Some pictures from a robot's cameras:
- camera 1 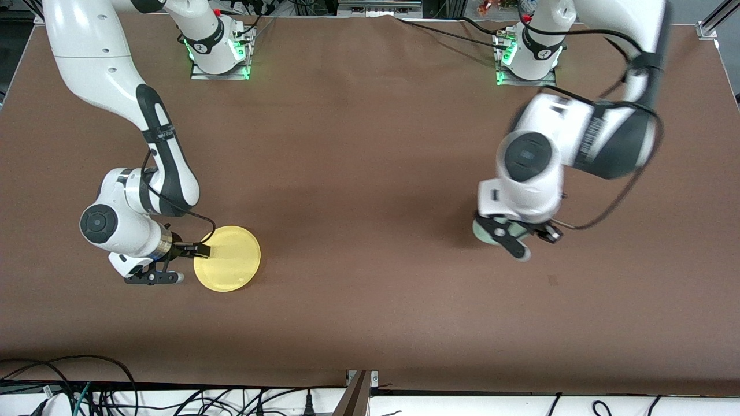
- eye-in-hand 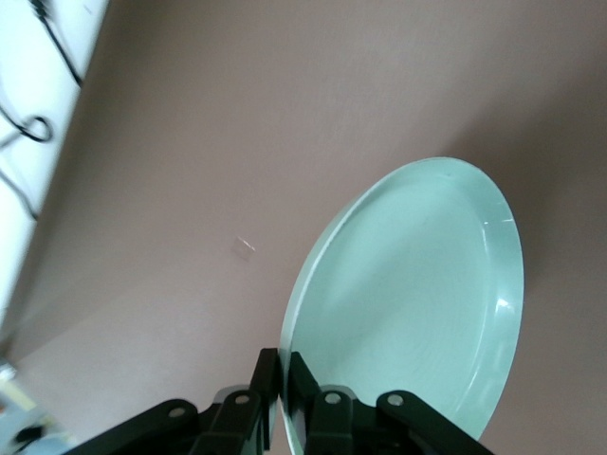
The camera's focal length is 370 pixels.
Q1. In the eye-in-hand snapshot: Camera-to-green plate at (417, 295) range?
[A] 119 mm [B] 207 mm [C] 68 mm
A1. B

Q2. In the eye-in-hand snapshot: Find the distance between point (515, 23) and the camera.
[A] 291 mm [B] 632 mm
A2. A

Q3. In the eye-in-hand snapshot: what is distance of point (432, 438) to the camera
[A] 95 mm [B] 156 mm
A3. A

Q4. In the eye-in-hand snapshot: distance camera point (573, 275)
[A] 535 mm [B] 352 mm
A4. B

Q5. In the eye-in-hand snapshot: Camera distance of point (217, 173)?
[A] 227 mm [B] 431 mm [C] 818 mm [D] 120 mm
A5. B

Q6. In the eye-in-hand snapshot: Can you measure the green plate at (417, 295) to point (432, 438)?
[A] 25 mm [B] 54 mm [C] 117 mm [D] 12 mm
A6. C

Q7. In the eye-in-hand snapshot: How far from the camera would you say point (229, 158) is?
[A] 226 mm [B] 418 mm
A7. B

